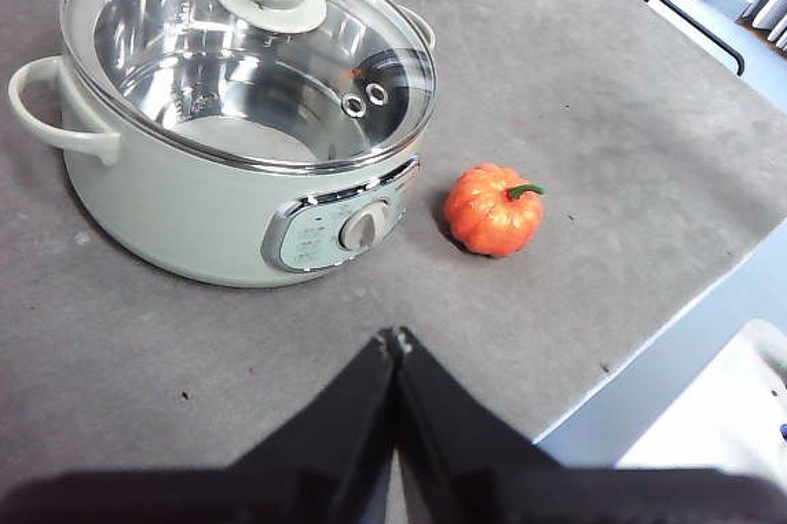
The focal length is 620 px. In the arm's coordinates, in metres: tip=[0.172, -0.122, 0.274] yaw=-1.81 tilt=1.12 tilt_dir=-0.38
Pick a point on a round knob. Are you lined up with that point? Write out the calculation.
Round knob: at (363, 228)
Where the gripper would land if it went straight down: below the picture
Offset right in the picture ≈ 0.032 m
Offset up in the picture ≈ 0.195 m
Picture right, in the arm's axes = (cos(yaw), sin(yaw)) = (cos(-1.81), sin(-1.81)) = (-0.237, -0.972)
Picture up, in the arm's axes = (-sin(yaw), cos(yaw)) = (0.972, -0.237)
Move = offset right * picture right + offset up * picture up = 0.032 * (-0.237, -0.972) + 0.195 * (0.972, -0.237) = (0.182, -0.077) m
Target = tip + move = (0.172, -0.122) + (0.182, -0.077) = (0.354, -0.199) m
Length of the move = sqrt(0.182^2 + (-0.077)^2) = 0.198 m
Lined up (within 0.02 m)? 0.198 >= 0.02, so no
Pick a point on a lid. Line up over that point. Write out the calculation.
Lid: at (311, 83)
Where the gripper would land if it went straight down: below the picture
Offset right in the picture ≈ -0.013 m
Offset up in the picture ≈ 0.358 m
Picture right, in the arm's axes = (cos(yaw), sin(yaw)) = (cos(-1.81), sin(-1.81)) = (-0.237, -0.972)
Picture up, in the arm's axes = (-sin(yaw), cos(yaw)) = (0.972, -0.237)
Move = offset right * picture right + offset up * picture up = -0.013 * (-0.237, -0.972) + 0.358 * (0.972, -0.237) = (0.351, -0.072) m
Target = tip + move = (0.172, -0.122) + (0.351, -0.072) = (0.523, -0.194) m
Length of the move = sqrt(0.351^2 + (-0.072)^2) = 0.358 m
Lined up already (within 0.02 m)? 0.358 >= 0.02, so no
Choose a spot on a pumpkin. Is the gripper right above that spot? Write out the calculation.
Pumpkin: at (491, 206)
Where the gripper would land if it went straight down: below the picture
Offset right in the picture ≈ 0.146 m
Offset up in the picture ≈ 0.282 m
Picture right, in the arm's axes = (cos(yaw), sin(yaw)) = (cos(-1.81), sin(-1.81)) = (-0.237, -0.972)
Picture up, in the arm's axes = (-sin(yaw), cos(yaw)) = (0.972, -0.237)
Move = offset right * picture right + offset up * picture up = 0.146 * (-0.237, -0.972) + 0.282 * (0.972, -0.237) = (0.240, -0.209) m
Target = tip + move = (0.172, -0.122) + (0.240, -0.209) = (0.412, -0.331) m
Length of the move = sqrt(0.240^2 + (-0.209)^2) = 0.318 m
Lined up (within 0.02 m)? 0.318 >= 0.02, so no
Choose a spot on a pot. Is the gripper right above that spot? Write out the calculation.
Pot: at (248, 91)
Where the gripper would land if it went straight down: below the picture
Offset right in the picture ≈ -0.061 m
Offset up in the picture ≈ 0.362 m
Picture right, in the arm's axes = (cos(yaw), sin(yaw)) = (cos(-1.81), sin(-1.81)) = (-0.237, -0.972)
Picture up, in the arm's axes = (-sin(yaw), cos(yaw)) = (0.972, -0.237)
Move = offset right * picture right + offset up * picture up = -0.061 * (-0.237, -0.972) + 0.362 * (0.972, -0.237) = (0.366, -0.027) m
Target = tip + move = (0.172, -0.122) + (0.366, -0.027) = (0.538, -0.149) m
Length of the move = sqrt(0.366^2 + (-0.027)^2) = 0.367 m
Lined up (within 0.02 m)? 0.367 >= 0.02, so no
